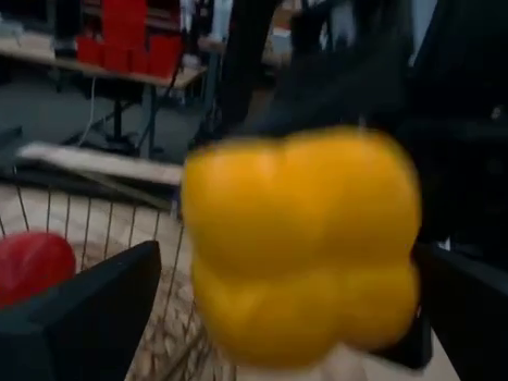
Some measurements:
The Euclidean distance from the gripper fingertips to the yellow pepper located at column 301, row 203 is 3.2 cm.
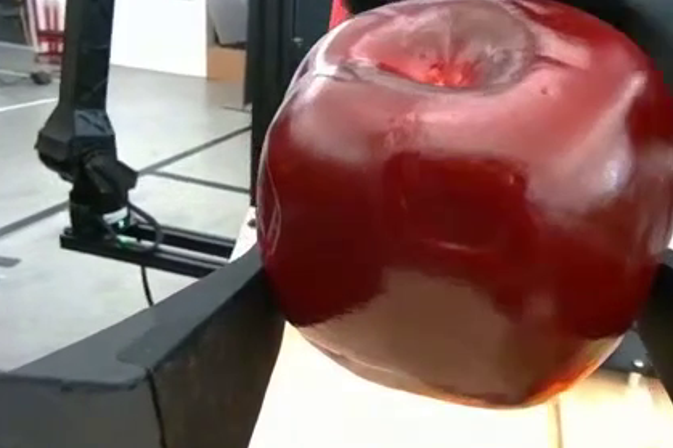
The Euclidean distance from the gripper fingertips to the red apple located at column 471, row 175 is 4.3 cm.
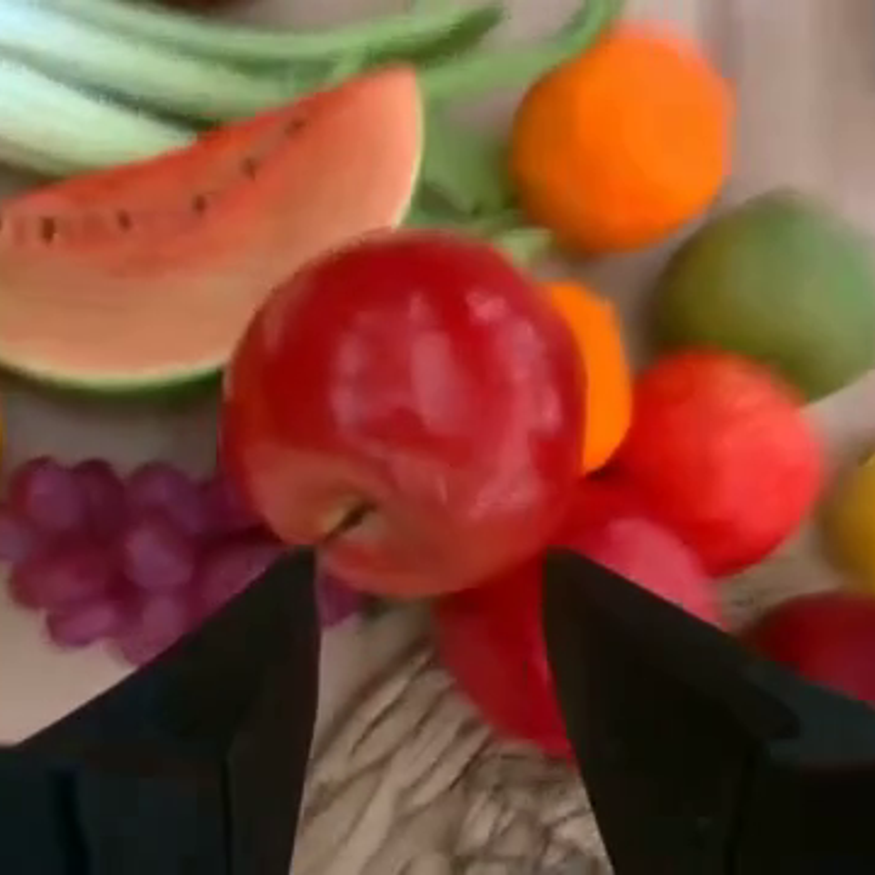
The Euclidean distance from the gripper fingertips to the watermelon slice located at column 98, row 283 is 13.4 cm.
